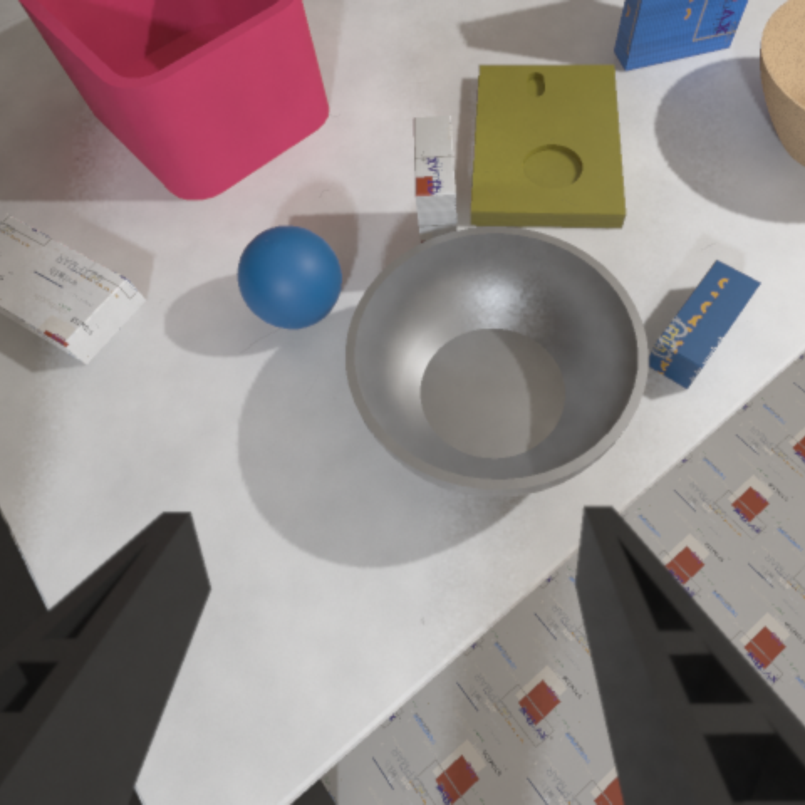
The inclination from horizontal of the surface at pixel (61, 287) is 0 degrees.
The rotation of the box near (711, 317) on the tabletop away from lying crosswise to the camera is 50 degrees.
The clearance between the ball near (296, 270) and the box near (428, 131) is 47 mm.
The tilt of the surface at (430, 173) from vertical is 90 degrees.
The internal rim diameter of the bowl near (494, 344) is 132 mm.
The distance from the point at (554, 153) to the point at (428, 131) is 113 mm.
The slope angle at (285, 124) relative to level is 90 degrees.
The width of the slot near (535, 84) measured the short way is 12 mm.
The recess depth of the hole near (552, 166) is 5 mm.
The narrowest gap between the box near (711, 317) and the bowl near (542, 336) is 22 mm.
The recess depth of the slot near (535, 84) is 6 mm.
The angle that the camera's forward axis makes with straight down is 26 degrees.
